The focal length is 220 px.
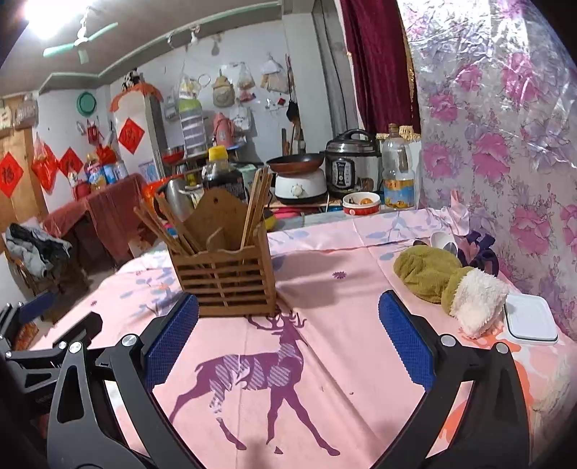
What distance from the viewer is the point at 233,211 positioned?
336 mm

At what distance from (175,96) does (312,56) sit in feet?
5.240

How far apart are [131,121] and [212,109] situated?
95.7 centimetres

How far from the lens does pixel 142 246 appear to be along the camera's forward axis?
1835 millimetres

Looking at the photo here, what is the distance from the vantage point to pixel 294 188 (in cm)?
87.3

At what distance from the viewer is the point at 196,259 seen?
0.299 metres

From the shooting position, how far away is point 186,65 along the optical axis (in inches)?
72.57

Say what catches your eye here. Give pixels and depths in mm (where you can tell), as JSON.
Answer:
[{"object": "pressure cooker", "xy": [352, 167], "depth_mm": 832}, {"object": "pan", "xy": [296, 162]}, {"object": "white lidded box", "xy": [530, 319]}, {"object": "pink deer-print tablecloth", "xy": [343, 324], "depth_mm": 275}, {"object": "floral wall covering", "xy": [505, 144]}, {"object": "slatted wooden utensil holder", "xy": [225, 279], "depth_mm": 306}]

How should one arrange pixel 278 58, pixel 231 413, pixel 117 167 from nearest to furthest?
pixel 231 413 < pixel 117 167 < pixel 278 58

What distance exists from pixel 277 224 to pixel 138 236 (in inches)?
68.00

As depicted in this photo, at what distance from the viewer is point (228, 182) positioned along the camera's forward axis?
353 mm

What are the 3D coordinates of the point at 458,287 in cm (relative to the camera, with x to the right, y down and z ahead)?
(21.6, 7.2, 21.5)

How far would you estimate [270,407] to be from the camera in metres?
0.174

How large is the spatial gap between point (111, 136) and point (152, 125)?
846 mm

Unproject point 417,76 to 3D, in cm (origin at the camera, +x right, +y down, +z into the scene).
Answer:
(36.6, -44.0, 43.8)

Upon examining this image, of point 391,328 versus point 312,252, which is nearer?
point 391,328

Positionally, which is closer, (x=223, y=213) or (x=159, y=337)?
(x=159, y=337)

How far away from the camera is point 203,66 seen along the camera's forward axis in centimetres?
187.2
